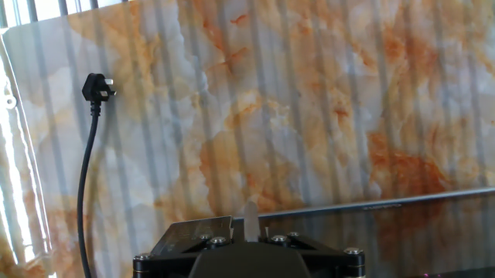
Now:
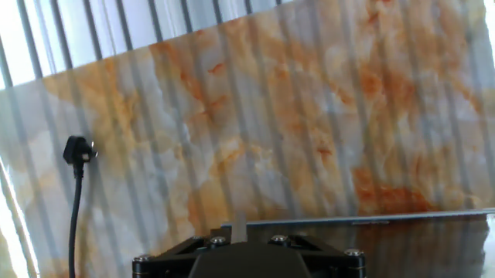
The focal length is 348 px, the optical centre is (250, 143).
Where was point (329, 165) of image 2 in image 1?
[344, 127]
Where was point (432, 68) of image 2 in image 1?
[457, 37]
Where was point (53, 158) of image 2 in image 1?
[71, 95]
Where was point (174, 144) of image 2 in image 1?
[192, 91]
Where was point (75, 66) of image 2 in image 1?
[100, 6]
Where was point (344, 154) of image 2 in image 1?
[361, 117]
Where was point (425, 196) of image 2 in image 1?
[439, 166]
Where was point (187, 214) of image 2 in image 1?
[199, 163]
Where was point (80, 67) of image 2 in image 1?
[106, 7]
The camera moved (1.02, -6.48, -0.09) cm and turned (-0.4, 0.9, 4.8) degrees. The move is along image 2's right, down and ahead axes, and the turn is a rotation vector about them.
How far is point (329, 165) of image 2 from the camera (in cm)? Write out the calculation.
Match in image 1: (344, 127)
Lens distortion: small
Without the rotation = (344, 127) rotated by (0.4, -0.9, -4.8) degrees = (336, 117)
Shift in y = 117 - 165 = -48 px
Pixels from centre = 117 - 143 = -26 px
Depth = (focal length * move down - pixels from centre * move ahead) / shift = (348 * (-6.48) - (-26) * (-0.09)) / (-48) = (-2255.04 - 2.34) / (-48) = -2257.38 / (-48) = 47.0 cm
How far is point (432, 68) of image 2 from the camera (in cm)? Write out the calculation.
Match in image 1: (457, 37)
Lens distortion: small
Without the rotation = (457, 37) rotated by (0.4, -0.9, -4.8) degrees = (441, 19)
Shift in y = 19 - 68 = -49 px
Pixels from centre = 19 - 143 = -124 px
Depth = (focal length * move down - pixels from centre * move ahead) / shift = (348 * (-6.48) - (-124) * (-0.09)) / (-49) = (-2255.04 - 11.16) / (-49) = -2266.2 / (-49) = 46.2 cm
